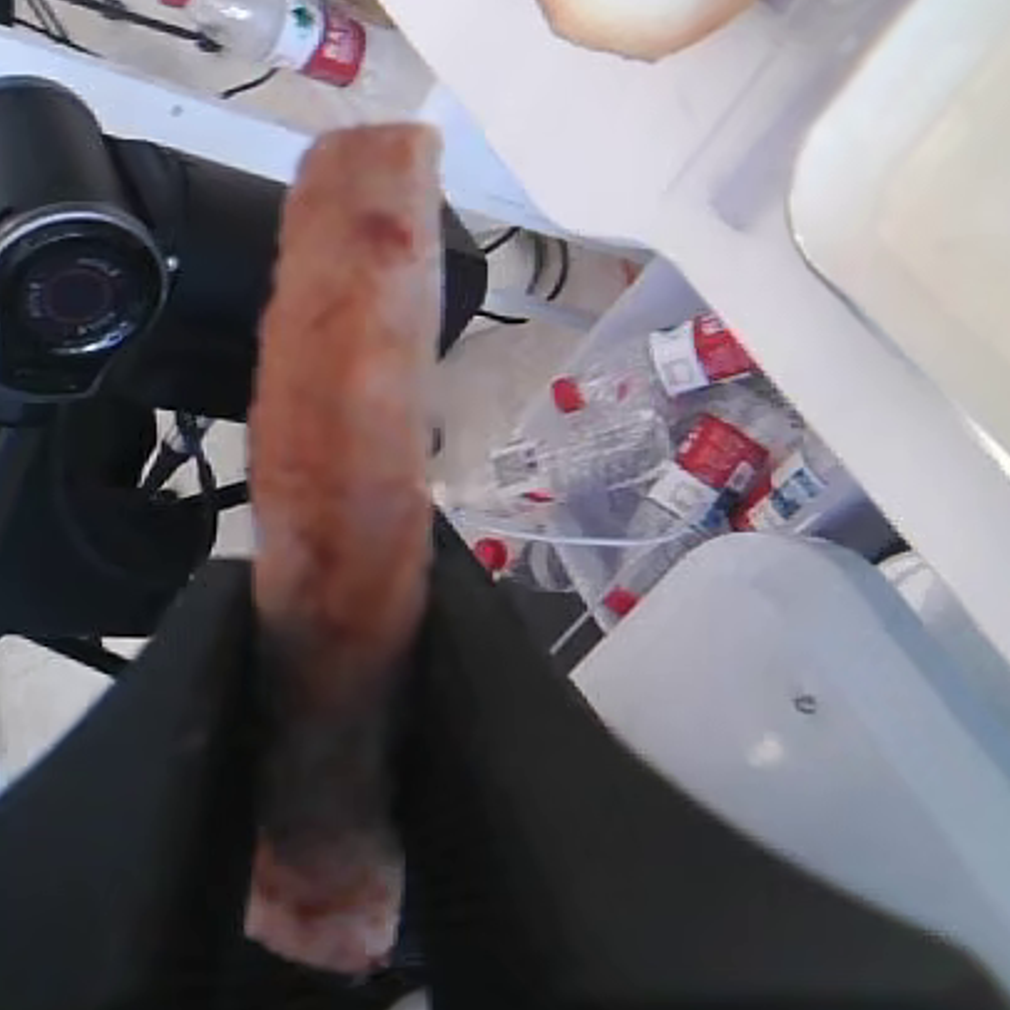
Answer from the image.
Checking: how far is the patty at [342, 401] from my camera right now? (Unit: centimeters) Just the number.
10.1
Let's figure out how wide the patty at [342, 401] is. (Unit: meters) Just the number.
0.015
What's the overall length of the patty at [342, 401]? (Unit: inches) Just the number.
3.1
